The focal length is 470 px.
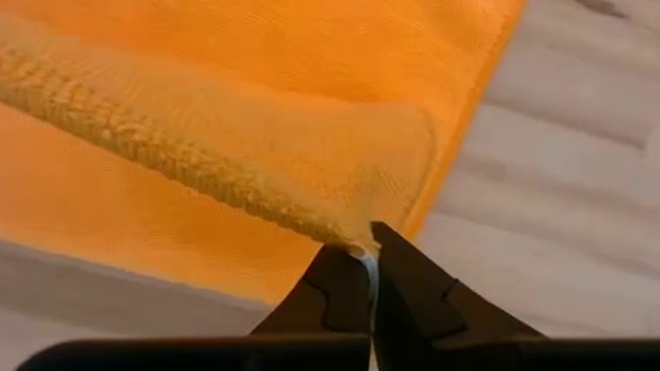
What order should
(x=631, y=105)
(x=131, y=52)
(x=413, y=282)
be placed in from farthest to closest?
1. (x=631, y=105)
2. (x=131, y=52)
3. (x=413, y=282)

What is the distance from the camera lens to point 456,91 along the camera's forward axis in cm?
19.4

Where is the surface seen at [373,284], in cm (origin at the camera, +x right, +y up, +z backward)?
(0.7, -1.7, -8.0)

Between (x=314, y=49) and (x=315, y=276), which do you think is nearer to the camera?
(x=315, y=276)

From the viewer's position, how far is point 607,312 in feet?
0.716

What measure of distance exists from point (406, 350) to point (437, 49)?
0.146m

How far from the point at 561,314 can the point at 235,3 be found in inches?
7.88

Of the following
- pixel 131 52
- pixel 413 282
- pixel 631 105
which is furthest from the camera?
pixel 631 105

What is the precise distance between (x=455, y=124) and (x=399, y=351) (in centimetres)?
13.8

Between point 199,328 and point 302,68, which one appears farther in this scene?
point 199,328

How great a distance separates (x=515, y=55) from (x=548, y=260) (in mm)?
94

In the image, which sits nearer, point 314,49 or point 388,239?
point 388,239

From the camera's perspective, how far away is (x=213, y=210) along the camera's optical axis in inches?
7.74

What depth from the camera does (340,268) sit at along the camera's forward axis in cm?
8.0

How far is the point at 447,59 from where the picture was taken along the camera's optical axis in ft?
0.626

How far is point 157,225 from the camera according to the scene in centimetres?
20.0

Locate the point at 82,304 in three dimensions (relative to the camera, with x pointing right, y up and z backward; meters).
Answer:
(-0.112, -0.054, -0.211)

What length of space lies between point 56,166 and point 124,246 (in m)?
0.044

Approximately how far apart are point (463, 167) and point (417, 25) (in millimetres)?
64

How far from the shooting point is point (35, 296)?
0.210 m

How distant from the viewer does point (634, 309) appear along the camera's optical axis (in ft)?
0.717

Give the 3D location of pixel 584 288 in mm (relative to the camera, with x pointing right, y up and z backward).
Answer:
(117, -47, -216)

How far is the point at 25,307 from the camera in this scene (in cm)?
21.0
